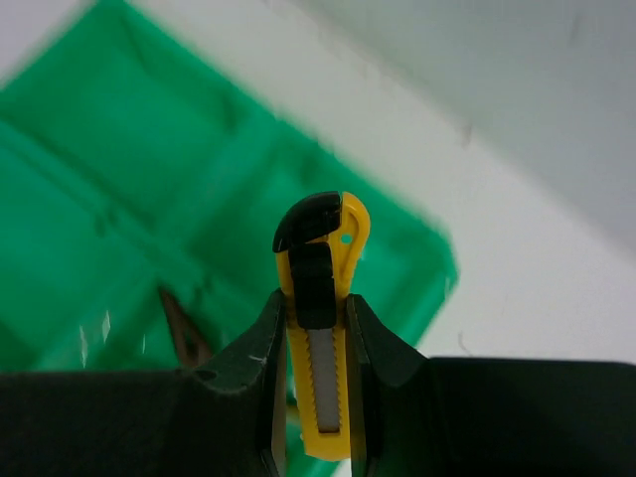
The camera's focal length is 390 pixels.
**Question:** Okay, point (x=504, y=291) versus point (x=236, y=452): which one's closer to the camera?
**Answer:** point (x=236, y=452)

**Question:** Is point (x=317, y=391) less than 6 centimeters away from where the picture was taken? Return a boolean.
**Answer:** false

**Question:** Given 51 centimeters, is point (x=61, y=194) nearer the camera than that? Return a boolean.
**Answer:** true

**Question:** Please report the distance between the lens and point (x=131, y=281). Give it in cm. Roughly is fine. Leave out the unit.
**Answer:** 22

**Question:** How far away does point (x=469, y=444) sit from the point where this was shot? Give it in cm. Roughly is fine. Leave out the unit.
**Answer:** 4

